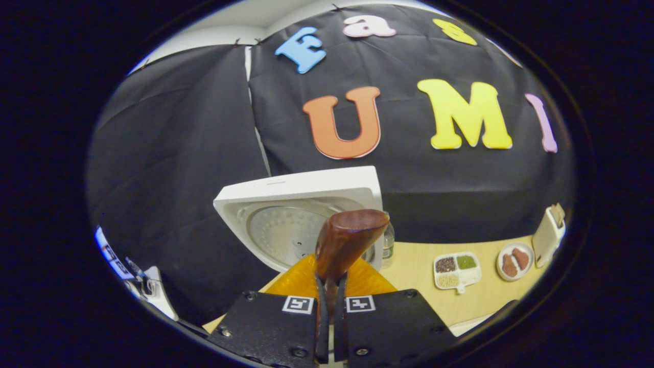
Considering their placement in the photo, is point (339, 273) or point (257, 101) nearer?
point (339, 273)

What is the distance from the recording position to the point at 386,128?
1.707ft

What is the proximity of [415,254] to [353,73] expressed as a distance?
78.3 cm

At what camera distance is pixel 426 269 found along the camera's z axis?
386mm

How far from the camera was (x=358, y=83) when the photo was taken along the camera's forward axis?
486 millimetres

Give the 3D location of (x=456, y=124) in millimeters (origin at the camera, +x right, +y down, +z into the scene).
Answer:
(459, -259, 409)

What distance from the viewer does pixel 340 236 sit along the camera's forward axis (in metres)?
0.074

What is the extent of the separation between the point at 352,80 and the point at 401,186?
1.614 ft

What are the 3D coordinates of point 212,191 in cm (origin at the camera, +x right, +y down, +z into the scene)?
(-52.5, 2.2, 60.3)

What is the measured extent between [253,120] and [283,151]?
0.740ft

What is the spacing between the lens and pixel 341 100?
526 mm

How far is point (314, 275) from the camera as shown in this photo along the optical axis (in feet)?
0.320

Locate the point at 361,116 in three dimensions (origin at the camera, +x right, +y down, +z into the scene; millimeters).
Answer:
(118, -291, 529)

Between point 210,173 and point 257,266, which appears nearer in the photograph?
point 210,173

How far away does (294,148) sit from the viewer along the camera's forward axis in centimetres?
65.8

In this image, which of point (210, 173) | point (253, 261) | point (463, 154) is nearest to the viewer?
point (463, 154)

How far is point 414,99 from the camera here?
44.2cm

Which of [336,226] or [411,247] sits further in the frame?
[411,247]

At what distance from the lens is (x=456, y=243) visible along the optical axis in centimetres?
50.9

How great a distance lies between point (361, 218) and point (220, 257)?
94.9 centimetres

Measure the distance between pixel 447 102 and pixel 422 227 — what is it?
0.565 meters

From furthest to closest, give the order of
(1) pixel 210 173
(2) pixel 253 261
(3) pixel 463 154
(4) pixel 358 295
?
(2) pixel 253 261
(1) pixel 210 173
(3) pixel 463 154
(4) pixel 358 295

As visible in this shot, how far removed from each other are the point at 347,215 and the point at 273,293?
0.070 m
